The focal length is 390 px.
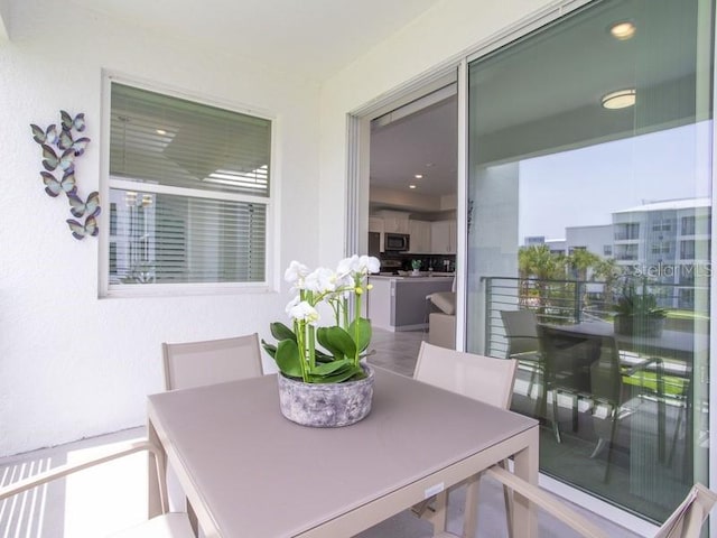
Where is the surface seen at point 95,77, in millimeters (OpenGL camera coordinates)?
(-1660, 1207, -2434)

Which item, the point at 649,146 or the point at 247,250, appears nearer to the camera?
the point at 649,146

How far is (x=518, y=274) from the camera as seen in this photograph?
200 cm

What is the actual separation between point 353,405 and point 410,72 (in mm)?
2229

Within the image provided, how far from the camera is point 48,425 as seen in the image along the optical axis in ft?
7.66

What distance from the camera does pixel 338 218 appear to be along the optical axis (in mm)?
3217

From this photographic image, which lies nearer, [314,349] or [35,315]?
[314,349]

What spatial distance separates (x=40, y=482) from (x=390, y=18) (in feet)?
9.08

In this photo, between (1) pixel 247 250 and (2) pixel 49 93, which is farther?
(1) pixel 247 250

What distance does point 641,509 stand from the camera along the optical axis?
1599 millimetres

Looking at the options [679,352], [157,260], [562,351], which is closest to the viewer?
[679,352]

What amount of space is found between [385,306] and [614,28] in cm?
515

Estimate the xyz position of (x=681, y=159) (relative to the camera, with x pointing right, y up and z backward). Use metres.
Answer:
(1.24, 0.42, -1.47)

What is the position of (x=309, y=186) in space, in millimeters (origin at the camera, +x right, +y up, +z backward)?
(-427, 722, -3375)

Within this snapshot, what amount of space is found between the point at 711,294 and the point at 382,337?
4612 mm

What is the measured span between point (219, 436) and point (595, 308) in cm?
160

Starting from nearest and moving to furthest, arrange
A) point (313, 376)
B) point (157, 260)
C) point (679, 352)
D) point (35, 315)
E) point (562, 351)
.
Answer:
point (313, 376) < point (679, 352) < point (562, 351) < point (35, 315) < point (157, 260)

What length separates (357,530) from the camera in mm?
720

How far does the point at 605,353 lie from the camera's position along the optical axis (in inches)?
66.5

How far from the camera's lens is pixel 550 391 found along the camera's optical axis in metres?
1.92

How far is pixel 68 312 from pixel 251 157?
1696 mm

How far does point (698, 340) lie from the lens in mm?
1430

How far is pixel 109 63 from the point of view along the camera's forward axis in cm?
248
